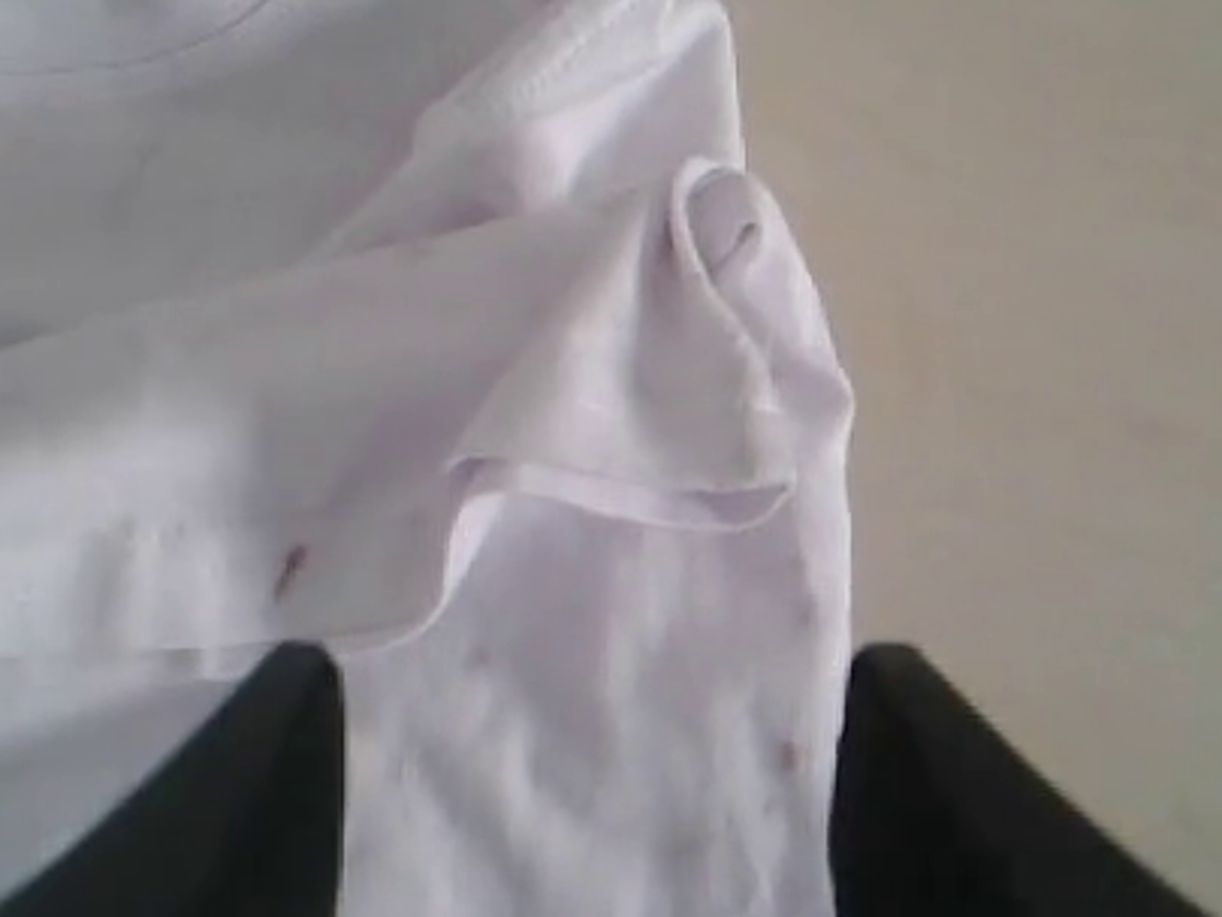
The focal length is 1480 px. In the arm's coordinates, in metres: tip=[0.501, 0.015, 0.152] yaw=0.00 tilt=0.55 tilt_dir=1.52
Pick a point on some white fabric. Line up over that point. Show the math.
White fabric: pixel (197, 182)
Where the gripper would land: (568, 696)
Error right in the image ≈ -0.064 m
Error up in the image ≈ 0.083 m
Image right, in the arm's axes = (cos(yaw), sin(yaw)) = (cos(0.00), sin(0.00)) = (1.000, 0.000)
Image up, in the arm's axes = (-sin(yaw), cos(yaw)) = (0.000, 1.000)
Move = error right × image right + error up × image up = -0.064 × (1.000, 0.000) + 0.083 × (0.000, 1.000) = (-0.064, 0.083) m
Target = tip + move = (0.501, 0.015) + (-0.064, 0.083) = (0.437, 0.098) m
Distance to move = √((-0.064)² + 0.083²) = 0.105 m
Already lined up (within 0.02 m)? 0.105 ≥ 0.02, so no
